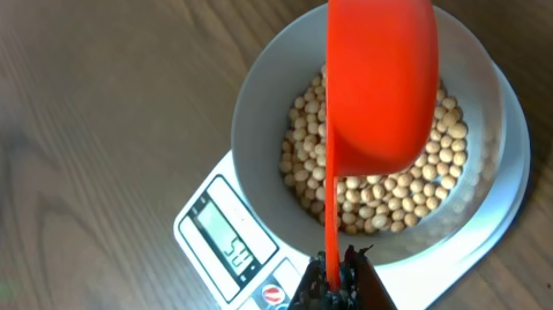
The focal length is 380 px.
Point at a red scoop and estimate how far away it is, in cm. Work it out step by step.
Pixel: (381, 77)
Edge pixels: (326, 130), (429, 130)
Apparent size = 429 - 326 = 103 px
True size: about 2.8 cm
Depth = focal length * true size / apparent size = 380 * 2.8 / 103 = 10.3 cm
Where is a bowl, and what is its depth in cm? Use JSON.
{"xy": [256, 112], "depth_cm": 18.8}
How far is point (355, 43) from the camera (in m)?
0.095
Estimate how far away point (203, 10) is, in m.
0.308
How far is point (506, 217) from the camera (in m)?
0.183
